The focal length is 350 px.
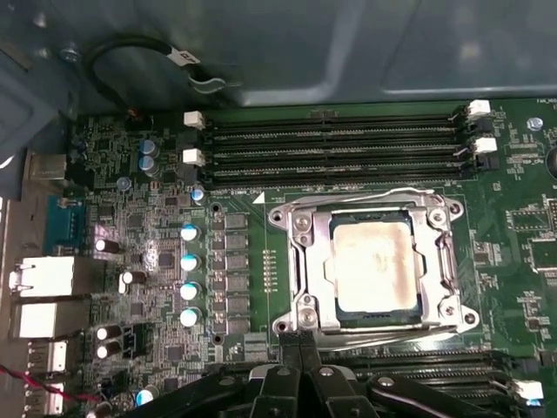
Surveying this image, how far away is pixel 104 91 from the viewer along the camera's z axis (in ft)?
0.516

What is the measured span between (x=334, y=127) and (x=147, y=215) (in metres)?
0.111

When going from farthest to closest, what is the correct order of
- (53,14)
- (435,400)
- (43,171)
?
(43,171)
(53,14)
(435,400)

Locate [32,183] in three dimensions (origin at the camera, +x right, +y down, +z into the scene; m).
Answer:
(-0.115, -0.014, 0.161)

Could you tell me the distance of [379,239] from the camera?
17.1 cm

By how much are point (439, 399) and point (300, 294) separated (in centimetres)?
8.1

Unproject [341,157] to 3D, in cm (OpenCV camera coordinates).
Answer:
(3.5, -3.0, 18.5)

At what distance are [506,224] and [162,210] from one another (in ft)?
0.599

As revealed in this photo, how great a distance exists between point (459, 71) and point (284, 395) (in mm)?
170

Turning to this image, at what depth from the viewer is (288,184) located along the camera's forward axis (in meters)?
0.183

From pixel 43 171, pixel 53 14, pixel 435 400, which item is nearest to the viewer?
pixel 435 400

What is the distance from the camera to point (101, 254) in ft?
0.581

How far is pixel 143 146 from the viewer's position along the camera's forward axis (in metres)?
0.181

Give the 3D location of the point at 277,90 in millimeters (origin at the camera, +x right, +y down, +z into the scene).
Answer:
(0, -66, 187)

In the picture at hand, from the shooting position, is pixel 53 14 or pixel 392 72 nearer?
pixel 53 14

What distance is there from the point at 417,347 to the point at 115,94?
191 millimetres

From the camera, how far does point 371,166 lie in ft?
0.610

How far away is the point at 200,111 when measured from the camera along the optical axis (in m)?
0.194

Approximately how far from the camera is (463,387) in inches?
6.38

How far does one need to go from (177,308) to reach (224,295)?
24mm

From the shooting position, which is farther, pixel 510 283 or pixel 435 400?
pixel 510 283

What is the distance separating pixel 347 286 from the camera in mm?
168
